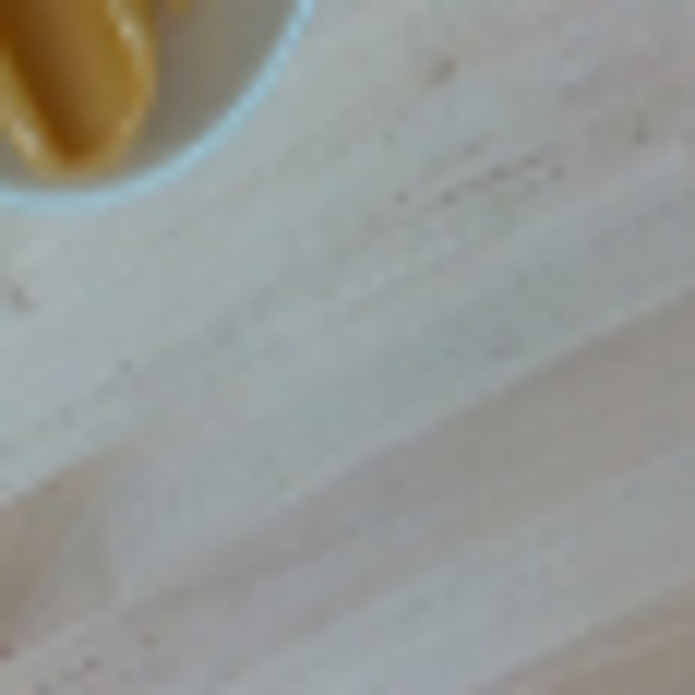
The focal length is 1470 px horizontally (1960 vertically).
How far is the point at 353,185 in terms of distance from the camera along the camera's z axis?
1.196 feet

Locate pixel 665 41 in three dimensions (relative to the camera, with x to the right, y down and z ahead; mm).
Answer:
(77, -56, 362)

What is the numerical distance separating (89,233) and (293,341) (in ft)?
0.190

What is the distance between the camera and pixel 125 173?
294 mm

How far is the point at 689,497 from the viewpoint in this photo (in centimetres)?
42.7

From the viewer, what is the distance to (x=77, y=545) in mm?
398

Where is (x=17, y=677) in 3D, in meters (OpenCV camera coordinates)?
(-0.092, 0.069, 0.414)

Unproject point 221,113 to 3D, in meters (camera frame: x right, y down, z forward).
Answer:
(-0.025, -0.035, 0.291)

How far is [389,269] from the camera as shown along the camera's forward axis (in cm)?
37.7

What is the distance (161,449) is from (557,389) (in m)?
0.107

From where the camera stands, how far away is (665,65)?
0.365 meters

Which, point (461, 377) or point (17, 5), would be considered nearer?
point (17, 5)

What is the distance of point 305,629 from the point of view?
0.425m

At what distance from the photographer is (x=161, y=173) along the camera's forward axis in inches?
11.57

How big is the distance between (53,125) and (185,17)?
0.119 feet

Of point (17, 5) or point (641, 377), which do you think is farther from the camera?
point (641, 377)

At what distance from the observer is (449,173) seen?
0.368m

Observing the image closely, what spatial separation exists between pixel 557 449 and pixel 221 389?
95 mm

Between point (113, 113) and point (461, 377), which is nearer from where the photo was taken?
point (113, 113)

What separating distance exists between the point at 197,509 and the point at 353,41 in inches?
4.32

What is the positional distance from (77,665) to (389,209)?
13.5cm
